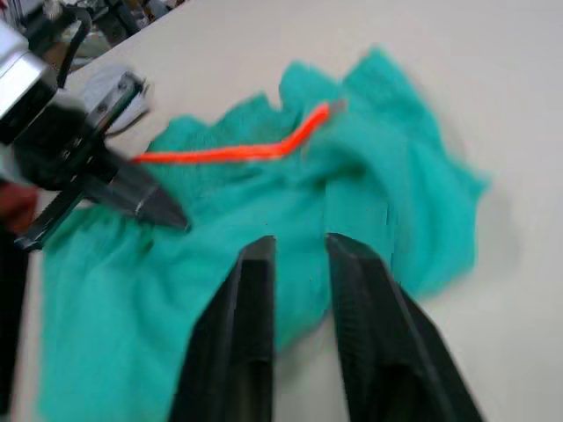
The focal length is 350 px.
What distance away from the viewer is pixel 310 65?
289mm

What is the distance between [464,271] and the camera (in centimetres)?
13.5

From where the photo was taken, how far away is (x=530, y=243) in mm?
133

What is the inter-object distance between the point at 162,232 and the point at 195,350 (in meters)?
0.153

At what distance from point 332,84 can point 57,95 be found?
161mm

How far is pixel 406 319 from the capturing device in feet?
0.217

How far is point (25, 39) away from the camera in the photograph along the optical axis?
14.1 cm

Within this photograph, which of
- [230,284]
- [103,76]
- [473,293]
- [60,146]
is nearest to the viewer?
[230,284]

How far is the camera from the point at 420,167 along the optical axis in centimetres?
15.8

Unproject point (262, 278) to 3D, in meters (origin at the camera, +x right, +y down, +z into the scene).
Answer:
(-0.004, 0.015, 0.074)

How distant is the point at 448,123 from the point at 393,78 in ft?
0.165

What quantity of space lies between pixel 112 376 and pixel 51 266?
4.28 inches

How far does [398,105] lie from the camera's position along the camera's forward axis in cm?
20.3

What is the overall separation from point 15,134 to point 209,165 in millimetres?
106

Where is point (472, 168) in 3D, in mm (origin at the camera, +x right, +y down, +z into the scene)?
(89, -19, 159)

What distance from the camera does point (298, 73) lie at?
254 millimetres

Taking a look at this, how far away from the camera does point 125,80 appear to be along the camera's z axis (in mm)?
202

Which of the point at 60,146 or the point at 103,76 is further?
the point at 103,76

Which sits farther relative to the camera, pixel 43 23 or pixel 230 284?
pixel 43 23

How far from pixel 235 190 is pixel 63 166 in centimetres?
9.5

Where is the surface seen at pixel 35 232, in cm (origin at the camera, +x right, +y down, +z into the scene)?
(-13.4, 1.3, 18.5)

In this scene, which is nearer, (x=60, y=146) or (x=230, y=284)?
(x=230, y=284)

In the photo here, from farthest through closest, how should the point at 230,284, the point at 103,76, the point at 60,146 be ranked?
the point at 103,76
the point at 60,146
the point at 230,284
